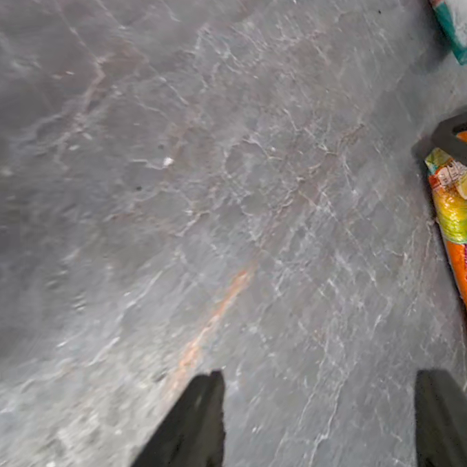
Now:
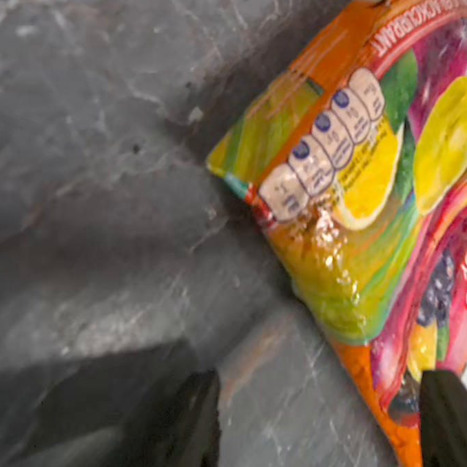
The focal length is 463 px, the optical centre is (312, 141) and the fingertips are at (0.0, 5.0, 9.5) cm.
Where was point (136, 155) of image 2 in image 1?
[140, 191]
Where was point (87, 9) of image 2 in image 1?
[99, 126]
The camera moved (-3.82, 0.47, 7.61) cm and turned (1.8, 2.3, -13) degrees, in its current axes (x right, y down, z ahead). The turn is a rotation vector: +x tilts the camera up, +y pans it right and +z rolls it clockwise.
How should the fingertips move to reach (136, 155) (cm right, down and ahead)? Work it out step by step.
Match in image 1: (140, 191)
Lens distortion: small
Without the rotation = (140, 191) rotated by (-1.8, -2.3, 13) degrees = (110, 164)
Disparity in x = 110 − 136 = -26 px
Pixels from centre = 110 − 312 = -202 px
Depth = (focal length × move right − pixels from centre × move ahead) ÷ disparity = (463 × (-3.82) − (-202) × 7.61) ÷ (-26) = (-1768.66 − (-1537.22)) ÷ (-26) = -231.44 ÷ (-26) = 8.9 cm
Right of the camera = (x − centre x) × depth ÷ focal length = (136 − 312) × 8.9 ÷ 463 = -3.4 cm
Down from the camera = (y − centre y) × depth ÷ focal length = (155 − 141) × 8.9 ÷ 463 = 0.3 cm
Offset = (right, down, depth) − fingertips = (-3.4, 0.3, 8.9) − (0.0, 5.0, 9.5) = (-3.4, -4.7, -0.6) cm
Between the fingers? no
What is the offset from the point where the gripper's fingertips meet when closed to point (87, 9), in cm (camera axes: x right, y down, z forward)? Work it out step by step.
Match in image 1: (99, 126)
Lens distortion: small
Without the rotation = (99, 126) rotated by (-1.8, -2.3, 13) degrees = (84, 90)
Disparity in y = 90 − 9 = 81 px
Pixels from centre = 90 − 141 = -51 px
Depth = (focal length × move down − pixels from centre × move ahead) ÷ disparity = (463 × 0.47 − (-51) × 7.61) ÷ 81 = (217.61 − (-388.11)) ÷ 81 = 605.72 ÷ 81 = 7.5 cm
Right of the camera = (x − centre x) × depth ÷ focal length = (87 − 312) × 7.5 ÷ 463 = -3.6 cm
Down from the camera = (y − centre y) × depth ÷ focal length = (9 − 141) × 7.5 ÷ 463 = -2.1 cm
Offset = (right, down, depth) − fingertips = (-3.6, -2.1, 7.5) − (0.0, 5.0, 9.5) = (-3.6, -7.1, -2.0) cm
Between the fingers? no
